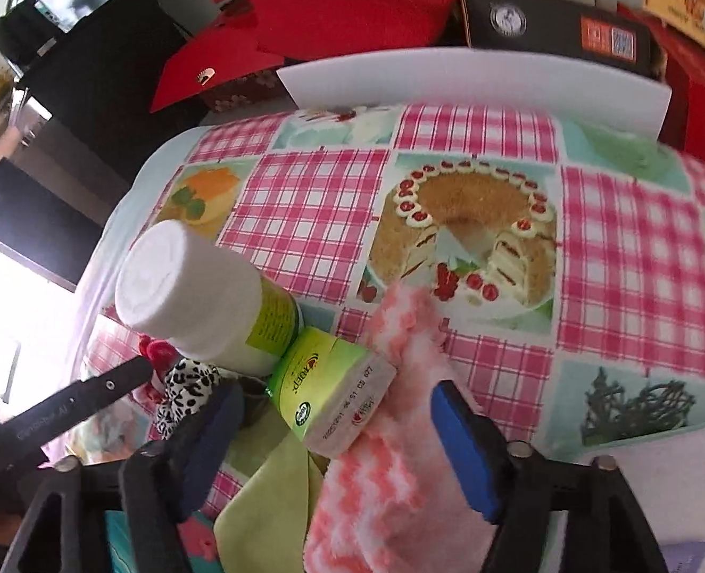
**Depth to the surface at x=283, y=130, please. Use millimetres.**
284mm

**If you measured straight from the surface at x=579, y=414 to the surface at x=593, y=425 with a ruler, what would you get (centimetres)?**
1.1cm

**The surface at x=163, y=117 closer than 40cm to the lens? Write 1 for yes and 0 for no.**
0

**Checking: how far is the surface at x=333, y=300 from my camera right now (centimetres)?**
19.9cm

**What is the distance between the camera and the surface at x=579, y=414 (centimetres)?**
12.5cm

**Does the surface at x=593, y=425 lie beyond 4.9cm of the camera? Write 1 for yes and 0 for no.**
1

